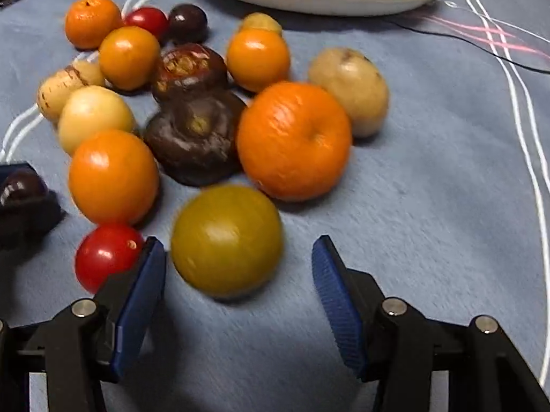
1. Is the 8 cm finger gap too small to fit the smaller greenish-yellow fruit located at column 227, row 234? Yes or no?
No.
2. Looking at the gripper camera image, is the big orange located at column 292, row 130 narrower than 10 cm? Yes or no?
Yes.
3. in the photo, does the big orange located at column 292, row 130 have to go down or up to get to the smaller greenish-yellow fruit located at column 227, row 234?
Down.
